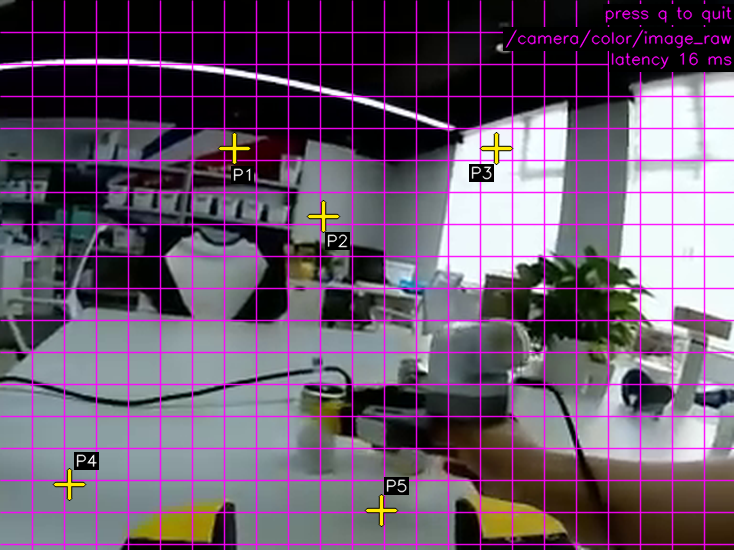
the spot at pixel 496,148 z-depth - 13 feet
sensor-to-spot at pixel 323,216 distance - 18 feet
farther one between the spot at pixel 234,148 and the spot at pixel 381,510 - the spot at pixel 234,148
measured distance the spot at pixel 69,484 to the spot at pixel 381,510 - 1 foot
